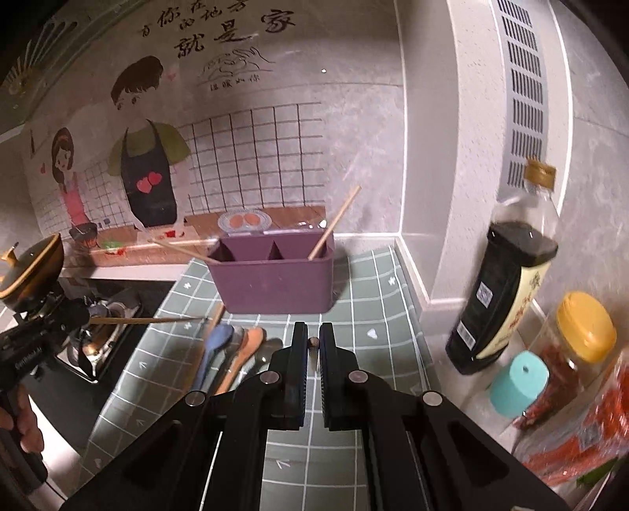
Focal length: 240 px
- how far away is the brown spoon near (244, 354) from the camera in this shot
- around 31.2 cm
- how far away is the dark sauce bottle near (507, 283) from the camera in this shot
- around 17.4 cm
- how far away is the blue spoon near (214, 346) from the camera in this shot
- around 31.3 cm
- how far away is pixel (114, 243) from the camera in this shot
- around 52.9 cm
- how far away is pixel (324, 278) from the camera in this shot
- around 33.8 cm
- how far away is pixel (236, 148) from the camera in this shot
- around 39.0 cm
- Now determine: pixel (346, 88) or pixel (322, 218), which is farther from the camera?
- pixel (322, 218)
